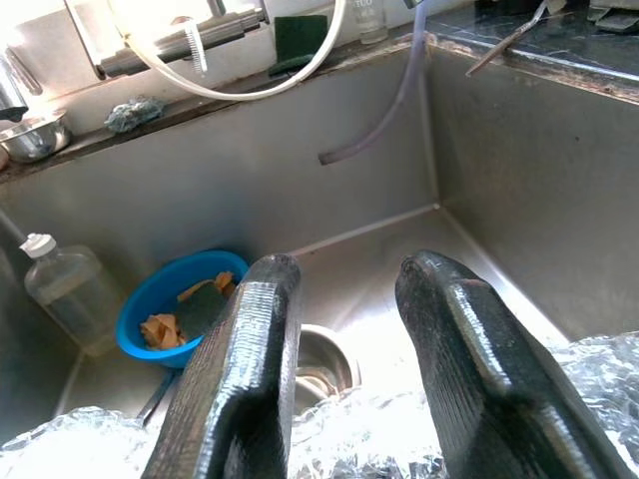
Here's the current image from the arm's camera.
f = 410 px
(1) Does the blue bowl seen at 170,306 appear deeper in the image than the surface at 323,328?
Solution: Yes
